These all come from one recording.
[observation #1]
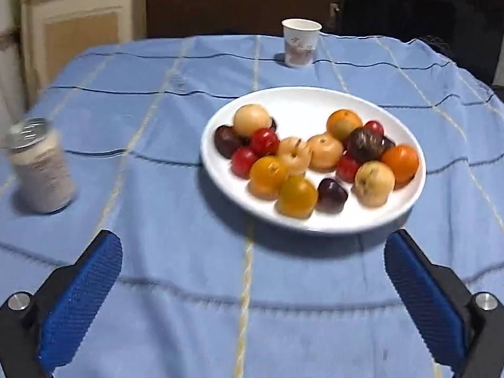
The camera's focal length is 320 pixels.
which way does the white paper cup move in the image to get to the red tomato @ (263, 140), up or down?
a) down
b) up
a) down
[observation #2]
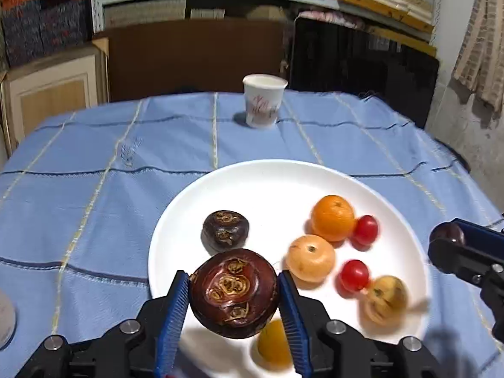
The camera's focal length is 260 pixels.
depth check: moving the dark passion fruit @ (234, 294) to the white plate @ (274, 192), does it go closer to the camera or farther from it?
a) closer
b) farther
b) farther
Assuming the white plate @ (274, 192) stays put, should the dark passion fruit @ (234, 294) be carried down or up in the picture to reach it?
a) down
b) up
b) up
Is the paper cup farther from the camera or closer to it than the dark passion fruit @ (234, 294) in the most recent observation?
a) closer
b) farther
b) farther
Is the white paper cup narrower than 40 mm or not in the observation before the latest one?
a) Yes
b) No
b) No
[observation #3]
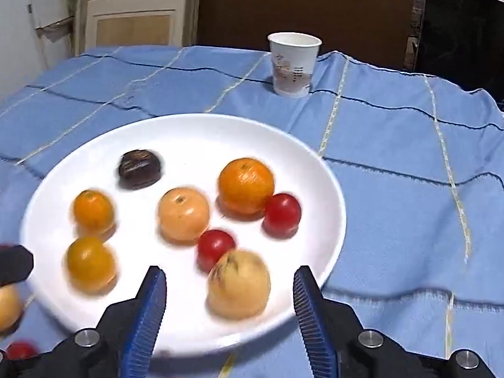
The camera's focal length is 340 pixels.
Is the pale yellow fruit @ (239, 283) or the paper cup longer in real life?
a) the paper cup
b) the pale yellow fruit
a) the paper cup
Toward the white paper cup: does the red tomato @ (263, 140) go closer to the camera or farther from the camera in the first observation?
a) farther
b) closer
a) farther
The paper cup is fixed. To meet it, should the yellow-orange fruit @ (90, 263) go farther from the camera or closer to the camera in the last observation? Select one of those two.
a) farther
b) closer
a) farther
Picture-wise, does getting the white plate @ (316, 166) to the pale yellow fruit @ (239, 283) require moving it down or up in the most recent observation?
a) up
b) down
b) down
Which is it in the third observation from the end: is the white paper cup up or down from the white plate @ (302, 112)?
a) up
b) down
a) up
